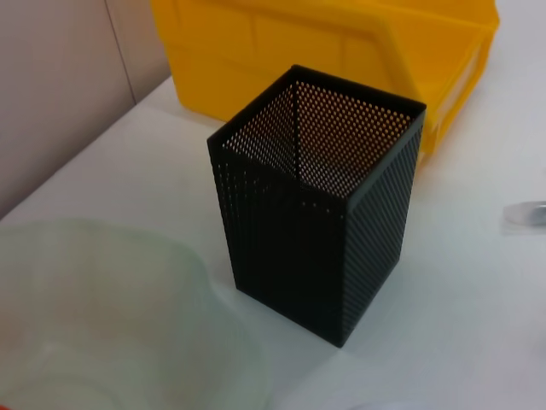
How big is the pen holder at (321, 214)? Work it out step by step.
Real span ≈ 12.9 cm
Edges: (270, 308), (339, 78)
Apparent span = √((339 − 270)² + (308 − 78)²) = 240 px
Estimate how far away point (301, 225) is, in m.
0.222
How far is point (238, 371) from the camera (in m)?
0.245
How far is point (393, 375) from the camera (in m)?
0.261
